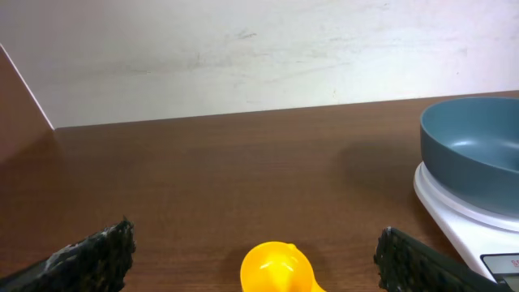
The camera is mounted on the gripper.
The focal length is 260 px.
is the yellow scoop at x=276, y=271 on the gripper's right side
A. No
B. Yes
B.
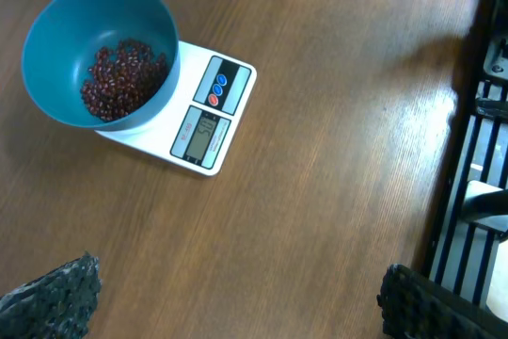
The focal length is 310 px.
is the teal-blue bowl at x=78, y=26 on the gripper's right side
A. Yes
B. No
B.
